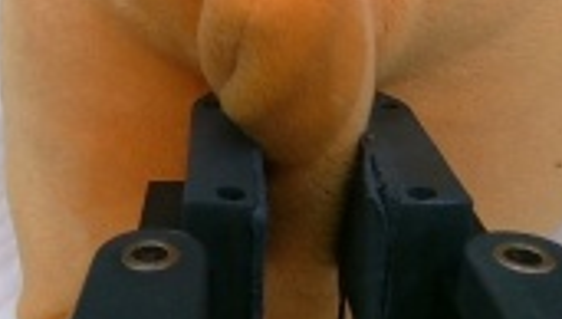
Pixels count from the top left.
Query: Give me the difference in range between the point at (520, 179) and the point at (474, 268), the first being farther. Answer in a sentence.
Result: Taking the point at (474, 268) as the reference, the point at (520, 179) is farther away by 58 mm.
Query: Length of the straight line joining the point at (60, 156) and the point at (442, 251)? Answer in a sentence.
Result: A string stretched from the point at (60, 156) to the point at (442, 251) would measure 68 mm.
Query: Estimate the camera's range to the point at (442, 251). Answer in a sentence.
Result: Measured from the camera, the point at (442, 251) is 80 mm away.
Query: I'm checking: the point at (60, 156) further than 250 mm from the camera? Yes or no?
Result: No
